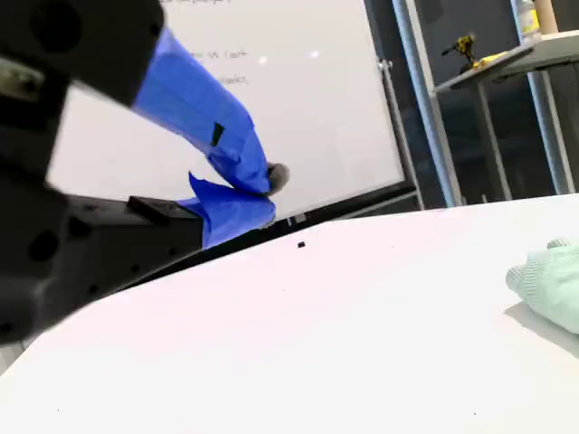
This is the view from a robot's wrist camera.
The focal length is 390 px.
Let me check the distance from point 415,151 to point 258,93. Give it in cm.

101.9

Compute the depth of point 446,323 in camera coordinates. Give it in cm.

22.5

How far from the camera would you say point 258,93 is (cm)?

102.7

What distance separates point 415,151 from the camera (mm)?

1827

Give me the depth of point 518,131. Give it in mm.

1696

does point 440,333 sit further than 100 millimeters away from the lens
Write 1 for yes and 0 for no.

1

